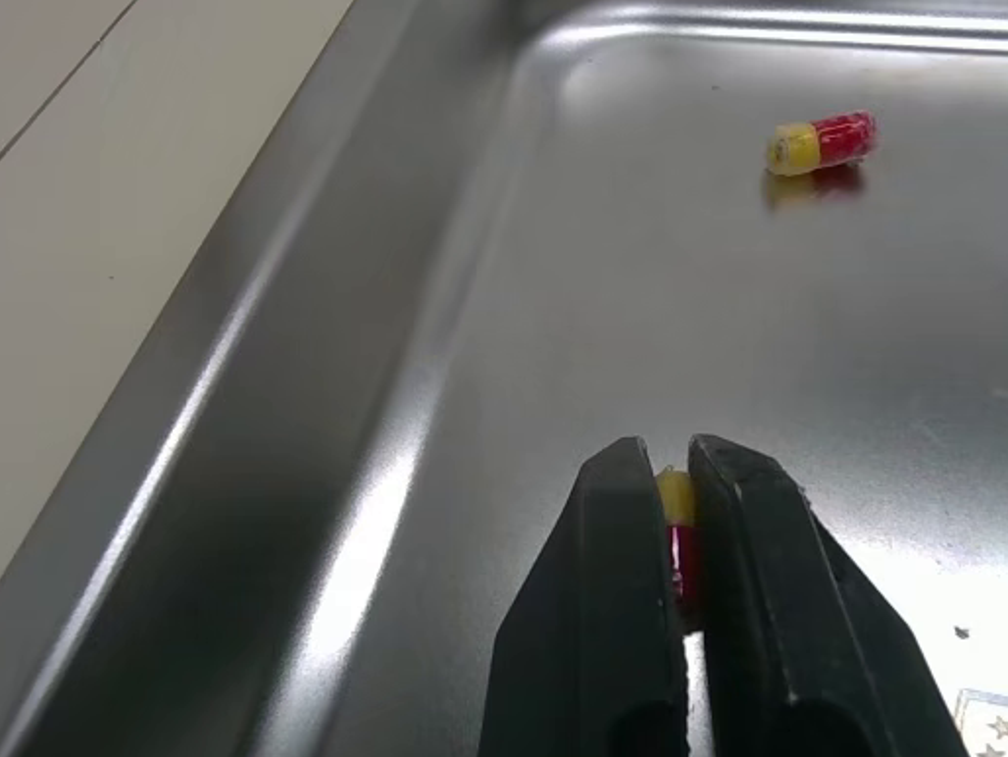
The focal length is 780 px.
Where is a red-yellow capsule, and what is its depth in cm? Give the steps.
Pixel: (826, 142)
Edge pixels: (767, 154), (875, 134)
Size in the image = √((875 − 767)² + (154 − 134)²) = 110 px
Actual size ≈ 1.8 cm
Distance from the camera = focal length × actual size ÷ size in the image = 780 × 1.8 ÷ 110 = 12.8 cm
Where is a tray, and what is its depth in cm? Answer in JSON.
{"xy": [508, 248], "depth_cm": 13.5}
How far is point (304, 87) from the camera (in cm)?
12.8
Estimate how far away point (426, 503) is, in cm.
10.9
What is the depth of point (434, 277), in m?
0.13
